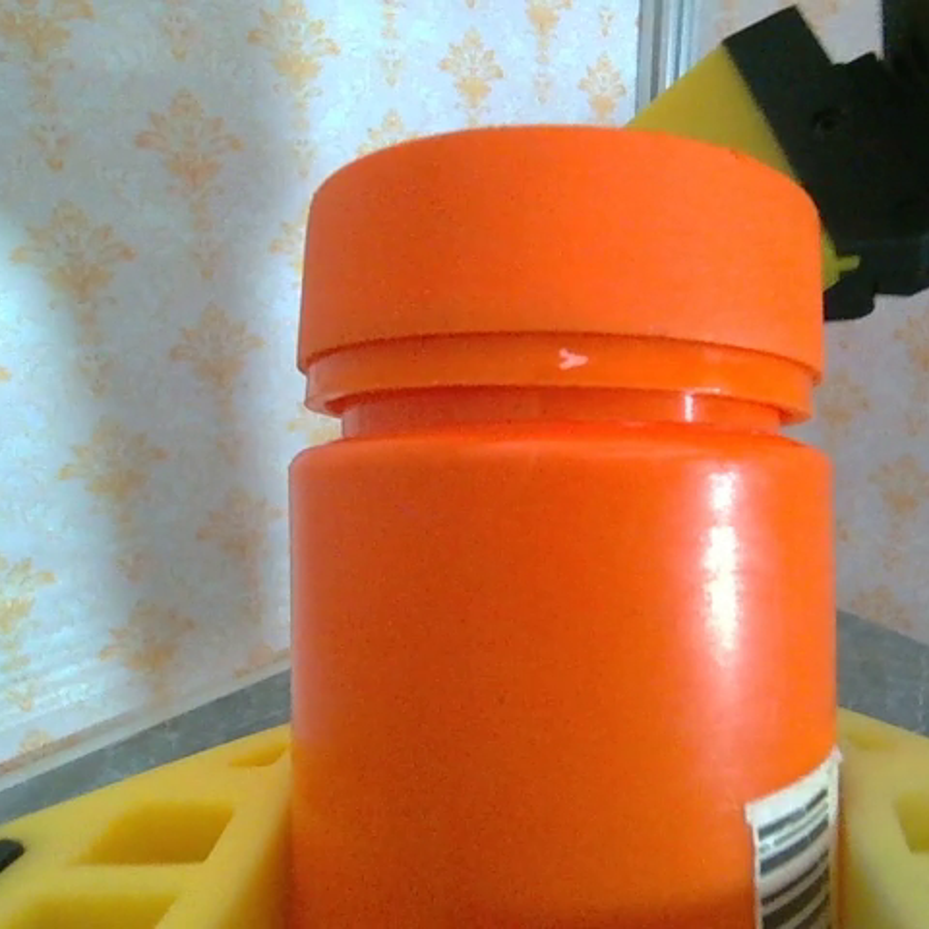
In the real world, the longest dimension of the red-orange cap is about 4.3 cm.
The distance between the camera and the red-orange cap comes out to 5.3 cm.
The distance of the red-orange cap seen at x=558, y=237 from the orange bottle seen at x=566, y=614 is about 2.6 cm.
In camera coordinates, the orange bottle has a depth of 5.2 cm.
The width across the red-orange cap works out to 1.8 cm.
